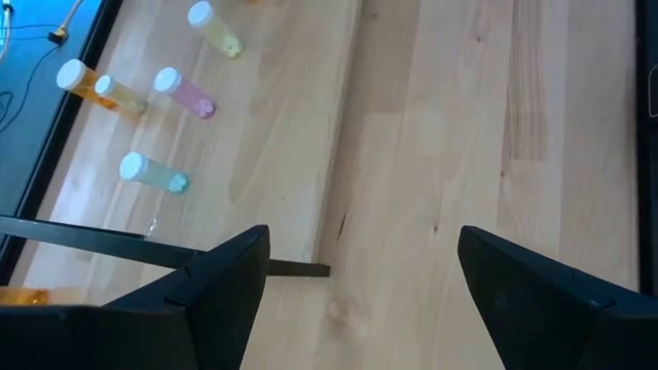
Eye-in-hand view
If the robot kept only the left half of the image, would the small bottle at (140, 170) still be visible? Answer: yes
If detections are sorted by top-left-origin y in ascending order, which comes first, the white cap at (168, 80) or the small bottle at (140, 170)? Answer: the white cap
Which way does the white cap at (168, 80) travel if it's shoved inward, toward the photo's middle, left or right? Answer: right
